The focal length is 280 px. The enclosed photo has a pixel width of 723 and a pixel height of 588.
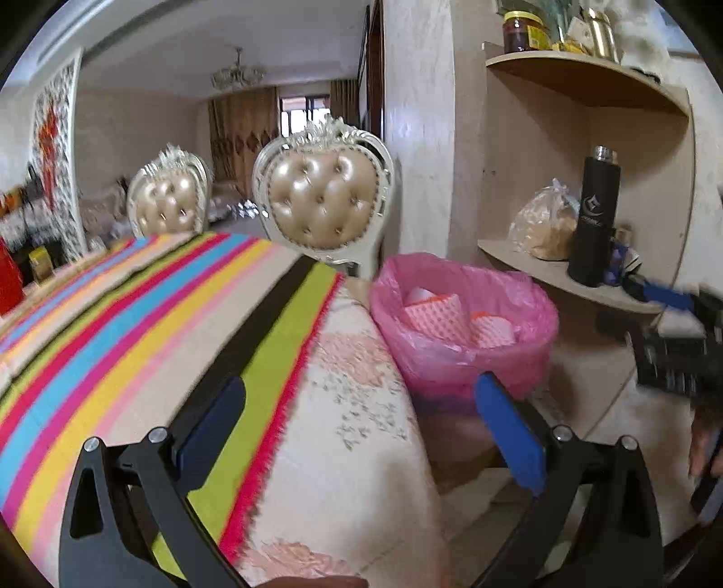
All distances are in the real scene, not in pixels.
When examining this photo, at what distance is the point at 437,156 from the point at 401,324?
1.469 feet

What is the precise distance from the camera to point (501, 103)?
374 millimetres

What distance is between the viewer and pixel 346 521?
12.3 cm

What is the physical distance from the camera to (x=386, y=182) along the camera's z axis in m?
0.947

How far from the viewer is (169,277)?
435 millimetres

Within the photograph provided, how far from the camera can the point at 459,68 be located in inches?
14.16

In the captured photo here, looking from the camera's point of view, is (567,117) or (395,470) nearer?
(395,470)

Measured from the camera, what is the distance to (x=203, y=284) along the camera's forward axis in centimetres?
40.3

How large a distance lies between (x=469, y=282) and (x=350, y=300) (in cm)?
19.9

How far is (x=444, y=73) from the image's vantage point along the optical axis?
1.356 ft

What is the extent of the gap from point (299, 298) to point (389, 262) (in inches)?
4.92

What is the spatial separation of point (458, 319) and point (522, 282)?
0.139 meters

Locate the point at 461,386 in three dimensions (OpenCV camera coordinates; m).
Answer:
(0.095, 0.084, 0.242)

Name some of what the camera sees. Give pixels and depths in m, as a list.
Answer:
- striped cloth [136,317]: 0.310 m
- netting [434,317]: 0.295 m

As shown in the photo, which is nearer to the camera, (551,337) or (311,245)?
(551,337)

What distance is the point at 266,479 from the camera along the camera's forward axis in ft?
0.475

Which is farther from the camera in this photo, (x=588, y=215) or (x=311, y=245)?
(x=311, y=245)

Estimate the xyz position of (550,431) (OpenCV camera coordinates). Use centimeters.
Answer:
(5.7, 4.0, 6.2)
